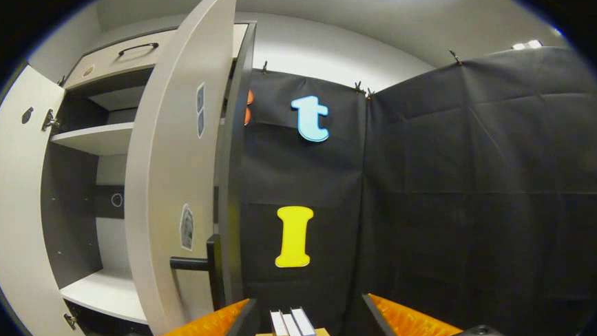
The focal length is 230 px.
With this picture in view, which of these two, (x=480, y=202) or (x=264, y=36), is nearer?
(x=480, y=202)

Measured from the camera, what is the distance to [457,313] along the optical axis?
1.392 feet

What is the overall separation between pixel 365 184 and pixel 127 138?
0.975 metres

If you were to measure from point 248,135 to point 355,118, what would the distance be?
1.893ft

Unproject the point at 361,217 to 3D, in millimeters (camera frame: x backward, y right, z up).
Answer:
(-997, 305, -265)

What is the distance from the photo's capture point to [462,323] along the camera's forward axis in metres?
0.387

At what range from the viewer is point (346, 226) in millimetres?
992

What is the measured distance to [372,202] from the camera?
96.3cm

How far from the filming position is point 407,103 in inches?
35.77

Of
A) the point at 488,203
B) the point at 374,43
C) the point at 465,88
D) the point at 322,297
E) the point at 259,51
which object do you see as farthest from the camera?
the point at 374,43

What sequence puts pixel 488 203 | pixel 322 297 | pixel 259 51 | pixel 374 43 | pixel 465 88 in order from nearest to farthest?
pixel 488 203
pixel 465 88
pixel 322 297
pixel 259 51
pixel 374 43

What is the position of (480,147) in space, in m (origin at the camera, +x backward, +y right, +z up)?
(-0.549, 0.601, 0.110)

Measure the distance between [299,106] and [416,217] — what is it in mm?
765

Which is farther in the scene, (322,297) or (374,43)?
(374,43)

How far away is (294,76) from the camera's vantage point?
3.581 ft

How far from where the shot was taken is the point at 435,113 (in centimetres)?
75.0

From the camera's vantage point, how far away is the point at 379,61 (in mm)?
1762

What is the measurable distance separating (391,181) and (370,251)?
372 mm

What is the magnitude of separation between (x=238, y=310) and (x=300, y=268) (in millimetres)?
889

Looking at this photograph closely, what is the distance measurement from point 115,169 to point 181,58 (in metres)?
0.627

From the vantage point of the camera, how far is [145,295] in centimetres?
8.0

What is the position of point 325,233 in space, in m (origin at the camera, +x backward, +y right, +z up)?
(-0.960, 0.123, -0.335)

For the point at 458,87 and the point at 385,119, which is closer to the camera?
the point at 458,87
